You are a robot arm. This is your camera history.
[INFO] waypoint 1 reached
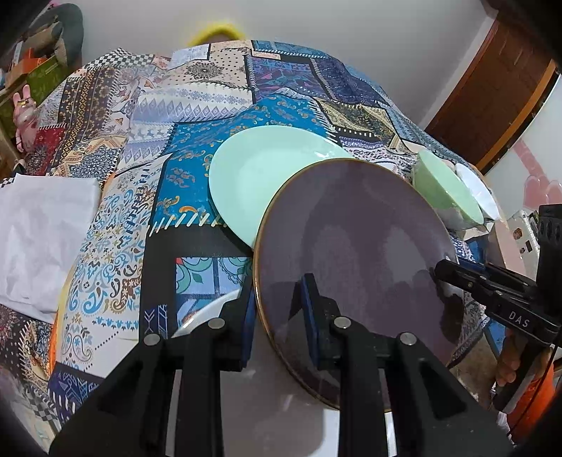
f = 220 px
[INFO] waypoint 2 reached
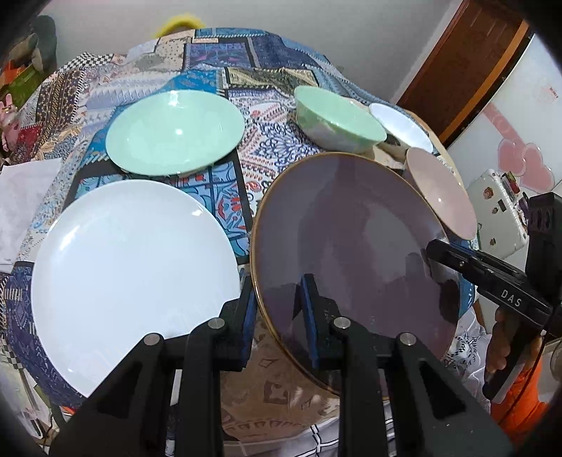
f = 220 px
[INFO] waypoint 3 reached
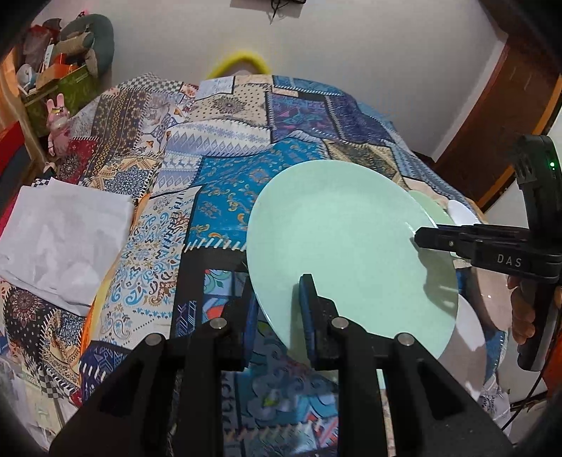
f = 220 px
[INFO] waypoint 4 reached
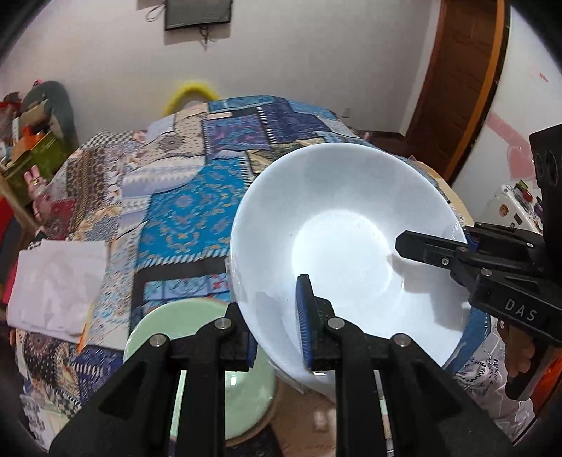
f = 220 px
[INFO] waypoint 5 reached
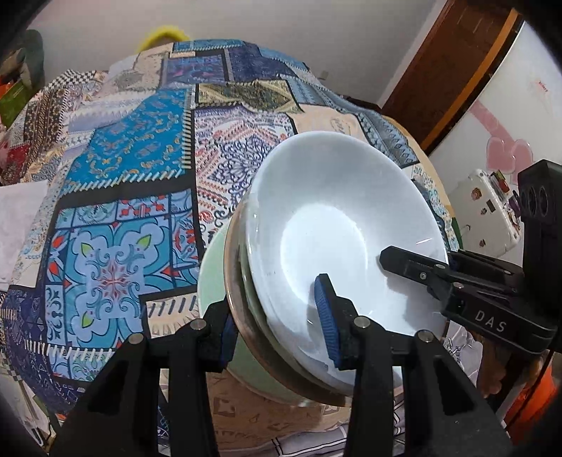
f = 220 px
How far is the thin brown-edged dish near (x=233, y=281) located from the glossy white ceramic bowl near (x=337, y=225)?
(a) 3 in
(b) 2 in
(a)

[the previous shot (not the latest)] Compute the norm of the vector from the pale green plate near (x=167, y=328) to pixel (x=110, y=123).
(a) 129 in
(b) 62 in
(b)

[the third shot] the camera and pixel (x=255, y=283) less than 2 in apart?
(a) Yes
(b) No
(b)

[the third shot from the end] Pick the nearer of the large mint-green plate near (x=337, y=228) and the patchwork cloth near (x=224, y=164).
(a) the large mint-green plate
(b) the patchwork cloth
(a)

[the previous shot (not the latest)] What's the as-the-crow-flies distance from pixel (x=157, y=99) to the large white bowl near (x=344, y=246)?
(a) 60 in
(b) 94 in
(a)

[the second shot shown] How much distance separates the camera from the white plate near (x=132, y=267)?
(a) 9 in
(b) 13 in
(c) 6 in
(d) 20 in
(c)

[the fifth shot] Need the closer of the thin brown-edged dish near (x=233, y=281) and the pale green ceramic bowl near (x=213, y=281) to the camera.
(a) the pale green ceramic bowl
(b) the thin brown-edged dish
(b)

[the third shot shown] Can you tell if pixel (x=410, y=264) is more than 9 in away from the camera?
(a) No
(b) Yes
(a)

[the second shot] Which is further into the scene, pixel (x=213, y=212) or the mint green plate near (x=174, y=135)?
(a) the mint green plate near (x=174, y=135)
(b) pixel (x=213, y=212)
(a)

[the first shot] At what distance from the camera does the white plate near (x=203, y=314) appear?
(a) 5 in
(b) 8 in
(a)

